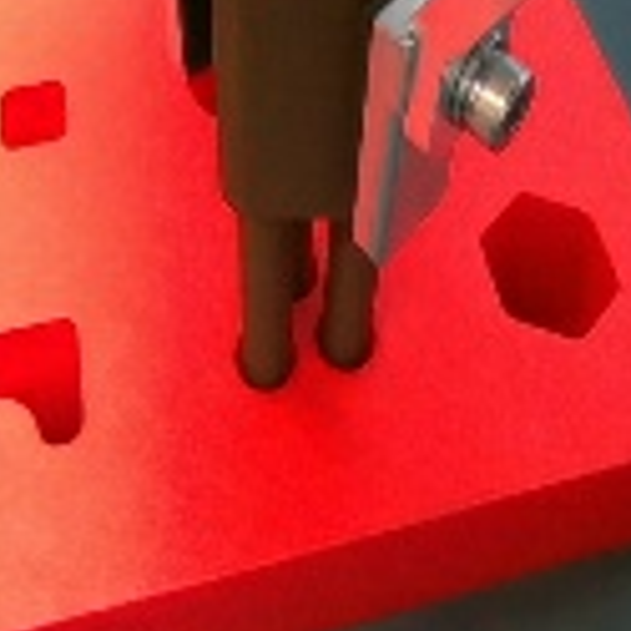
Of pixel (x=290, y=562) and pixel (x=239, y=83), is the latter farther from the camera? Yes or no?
No.
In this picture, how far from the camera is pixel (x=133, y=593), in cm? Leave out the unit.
16.4
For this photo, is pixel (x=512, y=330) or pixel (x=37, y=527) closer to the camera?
pixel (x=37, y=527)
